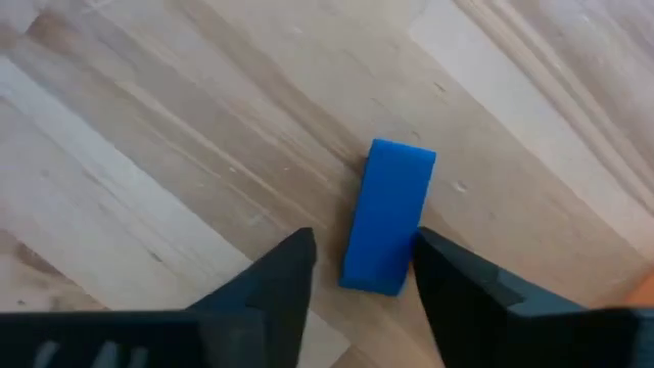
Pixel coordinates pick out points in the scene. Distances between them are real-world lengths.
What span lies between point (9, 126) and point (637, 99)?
0.19 m

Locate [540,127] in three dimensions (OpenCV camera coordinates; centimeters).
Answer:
(6.4, -1.8, 10.2)

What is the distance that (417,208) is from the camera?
0.10 metres

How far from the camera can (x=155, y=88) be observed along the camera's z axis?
3.89 inches

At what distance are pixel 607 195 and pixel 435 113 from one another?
0.06 metres

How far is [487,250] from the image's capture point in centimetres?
10.5

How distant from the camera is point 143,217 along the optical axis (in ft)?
0.34

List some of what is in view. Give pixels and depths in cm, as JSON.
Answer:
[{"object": "blue eraser", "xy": [390, 205], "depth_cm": 9.7}]

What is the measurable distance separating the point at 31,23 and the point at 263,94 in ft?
0.23

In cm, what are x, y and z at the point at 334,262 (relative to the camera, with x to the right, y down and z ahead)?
(0.0, 2.4, 10.5)

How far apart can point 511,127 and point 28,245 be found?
155mm

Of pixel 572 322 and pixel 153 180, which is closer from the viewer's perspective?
pixel 572 322

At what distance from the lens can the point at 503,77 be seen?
10.0cm

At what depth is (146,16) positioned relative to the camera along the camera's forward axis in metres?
0.10

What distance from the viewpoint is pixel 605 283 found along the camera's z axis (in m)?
0.11

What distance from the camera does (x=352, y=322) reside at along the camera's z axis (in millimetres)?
107
